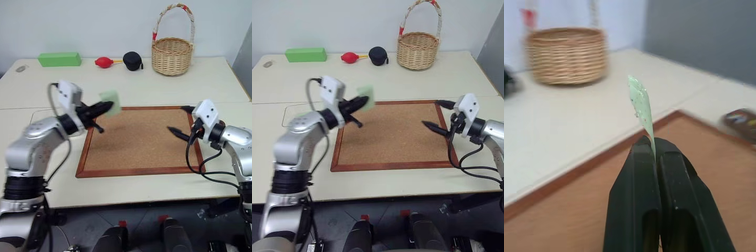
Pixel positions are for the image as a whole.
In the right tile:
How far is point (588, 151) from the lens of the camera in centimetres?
31.9

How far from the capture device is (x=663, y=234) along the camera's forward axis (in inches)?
2.43

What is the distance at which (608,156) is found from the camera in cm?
29.7

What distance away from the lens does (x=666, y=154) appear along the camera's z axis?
0.243 feet

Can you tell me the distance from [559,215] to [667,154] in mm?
192

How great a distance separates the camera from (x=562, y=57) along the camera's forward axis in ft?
1.560

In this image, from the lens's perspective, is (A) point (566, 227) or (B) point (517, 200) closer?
(A) point (566, 227)

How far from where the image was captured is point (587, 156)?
0.310 m

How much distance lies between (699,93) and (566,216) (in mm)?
434

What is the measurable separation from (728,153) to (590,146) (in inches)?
8.55

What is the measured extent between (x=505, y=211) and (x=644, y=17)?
2.752 ft

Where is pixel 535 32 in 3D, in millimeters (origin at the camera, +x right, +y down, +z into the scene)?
(-237, -235, 518)

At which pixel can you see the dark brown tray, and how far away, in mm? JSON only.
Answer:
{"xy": [749, 123], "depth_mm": 394}

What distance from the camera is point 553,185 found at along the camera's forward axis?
0.822 ft

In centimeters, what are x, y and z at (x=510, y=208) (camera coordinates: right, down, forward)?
(-12.9, 8.9, 22.3)

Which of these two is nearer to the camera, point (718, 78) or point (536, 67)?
point (536, 67)

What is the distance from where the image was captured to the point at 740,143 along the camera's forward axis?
0.338 m

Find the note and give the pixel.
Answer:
(640, 105)

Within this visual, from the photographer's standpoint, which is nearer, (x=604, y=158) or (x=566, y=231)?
(x=566, y=231)
